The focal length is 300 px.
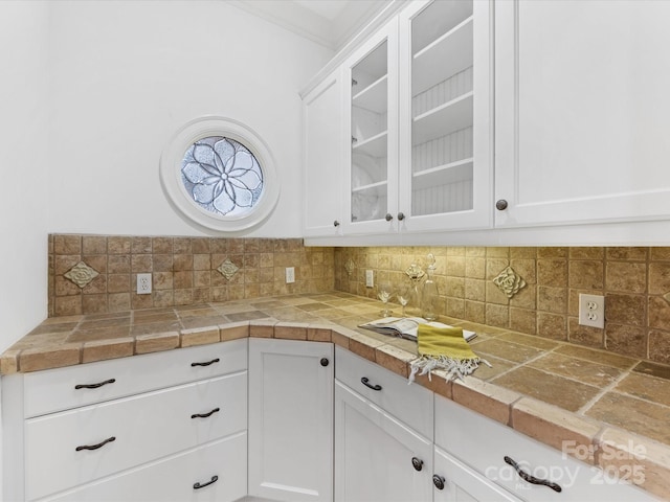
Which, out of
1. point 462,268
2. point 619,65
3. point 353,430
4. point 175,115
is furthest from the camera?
point 175,115

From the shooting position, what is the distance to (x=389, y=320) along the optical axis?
1.32 m

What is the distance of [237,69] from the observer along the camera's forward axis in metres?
1.88

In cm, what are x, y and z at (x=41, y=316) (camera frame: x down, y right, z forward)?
(29, -128, 130)

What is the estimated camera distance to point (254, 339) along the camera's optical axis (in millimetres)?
1328

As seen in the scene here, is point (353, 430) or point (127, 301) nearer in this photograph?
point (353, 430)

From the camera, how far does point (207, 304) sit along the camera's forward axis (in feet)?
5.63

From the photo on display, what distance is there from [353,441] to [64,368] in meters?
1.05

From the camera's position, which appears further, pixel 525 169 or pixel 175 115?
pixel 175 115

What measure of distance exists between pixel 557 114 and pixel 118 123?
1915 mm

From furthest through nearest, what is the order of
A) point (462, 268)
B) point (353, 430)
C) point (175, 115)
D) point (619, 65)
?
1. point (175, 115)
2. point (462, 268)
3. point (353, 430)
4. point (619, 65)

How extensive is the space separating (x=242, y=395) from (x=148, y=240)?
0.97 m

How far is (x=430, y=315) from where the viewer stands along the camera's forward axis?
4.70ft

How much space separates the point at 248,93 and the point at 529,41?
158 centimetres

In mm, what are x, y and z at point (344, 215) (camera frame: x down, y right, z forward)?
(-198, 56, 1679)

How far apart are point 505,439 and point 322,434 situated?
82 cm

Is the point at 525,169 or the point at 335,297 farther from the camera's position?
the point at 335,297

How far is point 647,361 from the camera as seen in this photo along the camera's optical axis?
0.91m

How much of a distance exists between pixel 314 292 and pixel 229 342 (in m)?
0.92

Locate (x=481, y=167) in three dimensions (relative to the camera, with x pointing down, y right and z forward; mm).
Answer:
(-286, 502, 1023)

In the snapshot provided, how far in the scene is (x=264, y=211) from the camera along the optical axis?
6.38ft

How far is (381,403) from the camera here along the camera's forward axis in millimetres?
1032

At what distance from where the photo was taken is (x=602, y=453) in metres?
0.54
